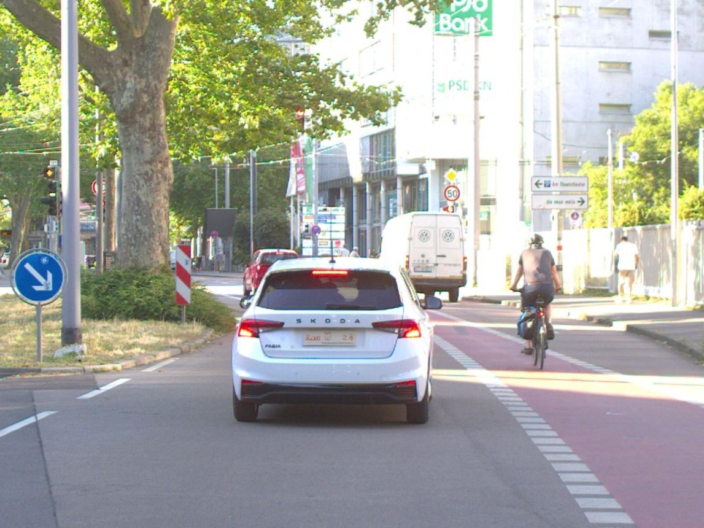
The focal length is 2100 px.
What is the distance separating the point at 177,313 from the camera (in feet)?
119

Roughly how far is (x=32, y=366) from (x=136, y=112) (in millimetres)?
13652

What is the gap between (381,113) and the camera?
47555 millimetres

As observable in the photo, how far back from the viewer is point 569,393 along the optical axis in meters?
23.0

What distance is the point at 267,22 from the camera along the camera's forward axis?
1972 inches

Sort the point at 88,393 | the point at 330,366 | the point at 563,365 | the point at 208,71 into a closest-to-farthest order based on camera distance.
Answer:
1. the point at 330,366
2. the point at 88,393
3. the point at 563,365
4. the point at 208,71

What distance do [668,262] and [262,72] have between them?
16.4m

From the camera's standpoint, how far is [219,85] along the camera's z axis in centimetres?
4373

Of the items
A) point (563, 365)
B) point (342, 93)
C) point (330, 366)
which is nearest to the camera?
point (330, 366)

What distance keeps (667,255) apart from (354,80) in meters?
13.2

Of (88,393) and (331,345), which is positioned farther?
(88,393)

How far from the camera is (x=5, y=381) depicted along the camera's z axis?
24224 millimetres

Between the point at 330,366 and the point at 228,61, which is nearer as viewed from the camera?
the point at 330,366

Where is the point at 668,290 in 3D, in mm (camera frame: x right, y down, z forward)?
(8478, 692, 56764)

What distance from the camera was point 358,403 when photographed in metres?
17.5

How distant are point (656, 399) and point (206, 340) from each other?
34.6 feet

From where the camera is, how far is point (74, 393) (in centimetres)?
2160

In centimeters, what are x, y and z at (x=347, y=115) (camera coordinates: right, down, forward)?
(-10, -345, 4932)

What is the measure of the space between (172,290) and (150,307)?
546 millimetres

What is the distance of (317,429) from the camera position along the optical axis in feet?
58.3

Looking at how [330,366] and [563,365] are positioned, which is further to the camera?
[563,365]

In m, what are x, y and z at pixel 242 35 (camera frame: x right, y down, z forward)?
(-2.46, -5.10, 47.20)

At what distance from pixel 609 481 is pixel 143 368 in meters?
12.1
